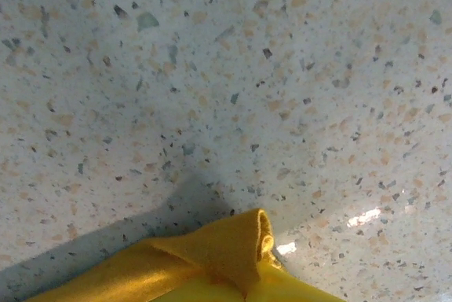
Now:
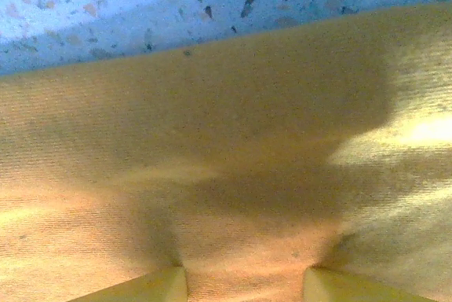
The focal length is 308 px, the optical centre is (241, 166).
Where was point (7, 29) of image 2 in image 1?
out of view
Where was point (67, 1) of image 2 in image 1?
out of view
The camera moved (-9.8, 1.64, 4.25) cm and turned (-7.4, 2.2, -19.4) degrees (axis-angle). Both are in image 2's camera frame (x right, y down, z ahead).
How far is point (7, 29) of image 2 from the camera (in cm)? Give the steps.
Same point in image 1: out of view, so can't triangulate
Depth: about 6.5 cm
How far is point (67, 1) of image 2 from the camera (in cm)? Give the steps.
Same point in image 1: out of view, so can't triangulate
Depth: about 6.1 cm
